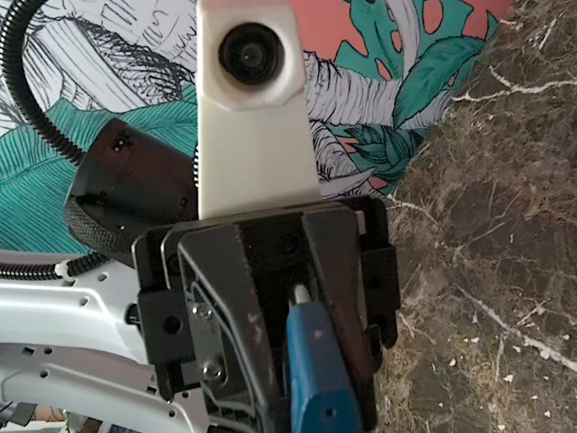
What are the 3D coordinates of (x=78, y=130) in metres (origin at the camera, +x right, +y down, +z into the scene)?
(-0.279, -0.109, 0.689)

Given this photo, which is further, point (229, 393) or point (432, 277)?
point (432, 277)

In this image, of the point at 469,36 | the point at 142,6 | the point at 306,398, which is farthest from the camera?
the point at 469,36

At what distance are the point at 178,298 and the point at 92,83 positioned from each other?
1.837ft

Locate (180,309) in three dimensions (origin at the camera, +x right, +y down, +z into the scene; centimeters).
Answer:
(-4.0, 3.4, 19.4)

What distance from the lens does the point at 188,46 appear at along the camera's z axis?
0.67 metres

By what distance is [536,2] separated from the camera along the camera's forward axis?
1.921ft

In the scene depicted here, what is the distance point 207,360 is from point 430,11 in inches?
25.63

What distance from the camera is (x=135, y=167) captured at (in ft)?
0.83

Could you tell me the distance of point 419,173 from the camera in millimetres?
659

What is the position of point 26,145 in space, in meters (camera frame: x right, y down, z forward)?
(-0.345, -0.089, 0.690)

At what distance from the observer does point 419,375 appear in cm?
46.7

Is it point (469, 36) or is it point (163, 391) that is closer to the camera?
point (163, 391)

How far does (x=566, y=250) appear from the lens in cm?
37.1

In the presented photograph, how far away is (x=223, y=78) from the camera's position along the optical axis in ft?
0.55

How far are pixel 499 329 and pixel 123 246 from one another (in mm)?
310

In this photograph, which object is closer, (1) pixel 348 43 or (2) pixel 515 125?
(2) pixel 515 125

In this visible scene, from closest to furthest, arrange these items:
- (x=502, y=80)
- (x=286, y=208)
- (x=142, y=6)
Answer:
(x=286, y=208) < (x=502, y=80) < (x=142, y=6)

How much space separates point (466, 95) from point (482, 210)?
8.29 inches

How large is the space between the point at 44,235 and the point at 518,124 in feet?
2.13

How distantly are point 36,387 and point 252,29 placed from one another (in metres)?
0.37

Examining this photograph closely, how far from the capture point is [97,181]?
247 millimetres

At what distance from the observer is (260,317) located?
0.14 metres
